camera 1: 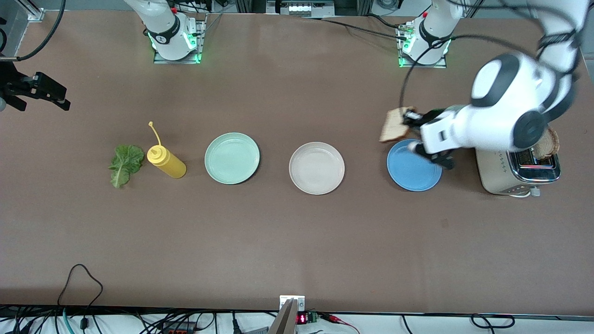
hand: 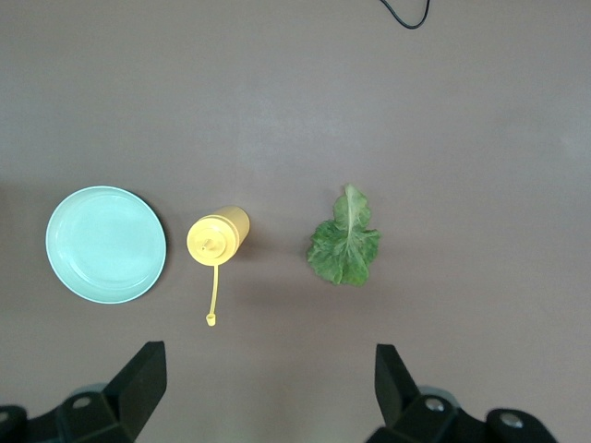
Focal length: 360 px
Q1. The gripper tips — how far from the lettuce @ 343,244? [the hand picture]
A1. approximately 17.2in

